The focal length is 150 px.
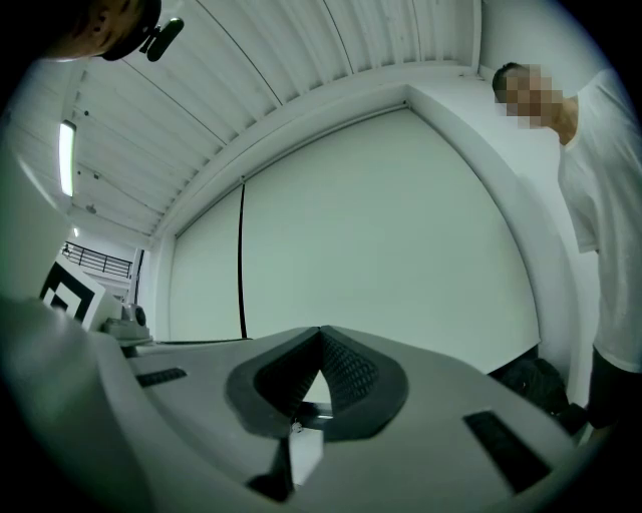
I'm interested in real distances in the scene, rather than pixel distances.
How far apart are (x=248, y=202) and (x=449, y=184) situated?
158.2 cm

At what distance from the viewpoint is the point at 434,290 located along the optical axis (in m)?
0.60

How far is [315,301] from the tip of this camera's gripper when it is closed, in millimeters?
746

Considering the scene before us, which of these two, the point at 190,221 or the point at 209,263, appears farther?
the point at 190,221

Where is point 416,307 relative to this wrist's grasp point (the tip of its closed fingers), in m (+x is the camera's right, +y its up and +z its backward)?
(0.455, -0.199, -0.509)

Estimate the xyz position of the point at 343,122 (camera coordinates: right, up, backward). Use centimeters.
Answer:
(21.0, 118.9, -112.2)

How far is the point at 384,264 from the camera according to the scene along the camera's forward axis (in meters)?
0.73

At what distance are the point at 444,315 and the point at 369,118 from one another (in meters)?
1.57

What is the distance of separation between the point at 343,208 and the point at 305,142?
0.88m

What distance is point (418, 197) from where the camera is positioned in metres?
0.74

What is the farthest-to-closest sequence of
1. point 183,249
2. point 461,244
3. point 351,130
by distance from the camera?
1. point 183,249
2. point 351,130
3. point 461,244

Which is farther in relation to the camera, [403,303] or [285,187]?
[285,187]

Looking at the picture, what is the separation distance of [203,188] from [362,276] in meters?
2.00

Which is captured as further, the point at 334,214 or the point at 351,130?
the point at 351,130

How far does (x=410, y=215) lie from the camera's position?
0.73m

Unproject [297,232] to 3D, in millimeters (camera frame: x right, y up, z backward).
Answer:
(-153, 135, -994)

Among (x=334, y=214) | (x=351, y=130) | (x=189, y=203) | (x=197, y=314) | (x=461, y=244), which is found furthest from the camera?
(x=189, y=203)

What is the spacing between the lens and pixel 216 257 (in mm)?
1321

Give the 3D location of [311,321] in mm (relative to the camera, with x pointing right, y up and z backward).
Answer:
(-50, -377, -797)

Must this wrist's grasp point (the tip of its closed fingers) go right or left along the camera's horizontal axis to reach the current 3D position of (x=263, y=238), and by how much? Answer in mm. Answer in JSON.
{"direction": "left", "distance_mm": 428}

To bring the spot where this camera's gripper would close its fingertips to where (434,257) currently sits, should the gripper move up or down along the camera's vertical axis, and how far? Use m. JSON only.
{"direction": "up", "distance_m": 0.034}

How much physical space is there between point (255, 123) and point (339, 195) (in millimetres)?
1300

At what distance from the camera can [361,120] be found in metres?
1.08

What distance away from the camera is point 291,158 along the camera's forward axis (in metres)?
1.27

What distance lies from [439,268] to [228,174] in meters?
2.02

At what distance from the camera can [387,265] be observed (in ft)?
2.36

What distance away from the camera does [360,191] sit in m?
0.89
